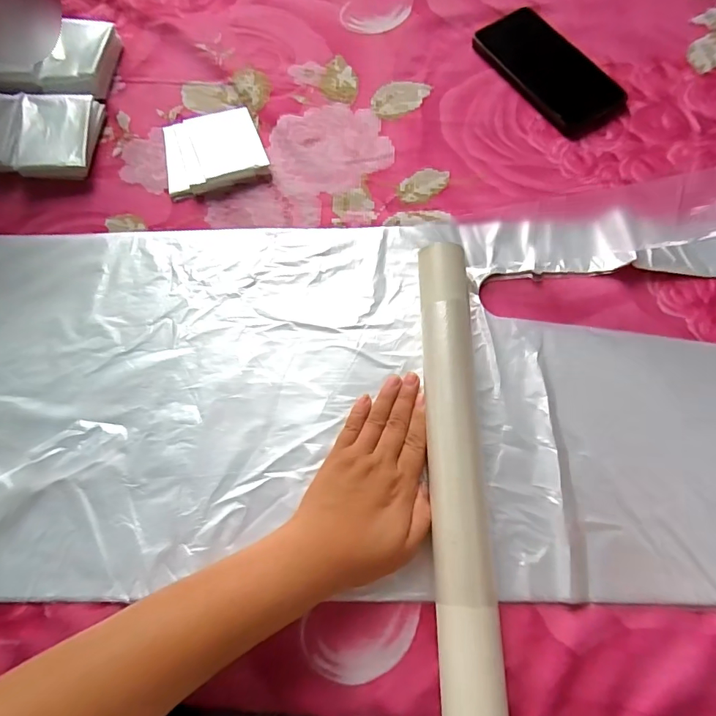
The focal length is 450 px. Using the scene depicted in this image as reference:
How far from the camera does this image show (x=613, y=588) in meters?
0.311

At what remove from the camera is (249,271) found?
40.6cm

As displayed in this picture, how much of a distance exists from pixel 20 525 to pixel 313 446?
8.92 inches

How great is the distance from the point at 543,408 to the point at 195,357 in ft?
0.934

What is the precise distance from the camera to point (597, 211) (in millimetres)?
402

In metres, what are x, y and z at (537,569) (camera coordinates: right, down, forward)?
(0.125, 0.147, 0.316)

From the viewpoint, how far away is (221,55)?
1.607 ft

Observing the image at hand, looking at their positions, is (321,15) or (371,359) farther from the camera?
(321,15)

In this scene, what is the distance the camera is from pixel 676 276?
39.0 cm

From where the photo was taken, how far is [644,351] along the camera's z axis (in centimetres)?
37.0

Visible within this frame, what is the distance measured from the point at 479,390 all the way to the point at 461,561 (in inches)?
5.03

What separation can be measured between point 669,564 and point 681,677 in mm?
67

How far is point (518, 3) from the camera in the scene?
50.4cm

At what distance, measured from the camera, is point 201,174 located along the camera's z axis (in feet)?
1.405

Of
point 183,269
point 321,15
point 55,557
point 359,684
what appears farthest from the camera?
point 321,15

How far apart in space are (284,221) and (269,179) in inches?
2.04

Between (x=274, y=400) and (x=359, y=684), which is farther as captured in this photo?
(x=274, y=400)

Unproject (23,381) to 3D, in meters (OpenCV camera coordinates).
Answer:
(-0.275, 0.020, 0.374)

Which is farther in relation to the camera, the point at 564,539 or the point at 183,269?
the point at 183,269

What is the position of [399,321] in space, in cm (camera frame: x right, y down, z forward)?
(3.5, -3.1, 38.5)

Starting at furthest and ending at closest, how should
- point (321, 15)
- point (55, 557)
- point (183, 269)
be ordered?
point (321, 15)
point (183, 269)
point (55, 557)

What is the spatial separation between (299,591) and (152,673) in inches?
3.33

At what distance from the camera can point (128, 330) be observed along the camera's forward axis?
38.9 centimetres
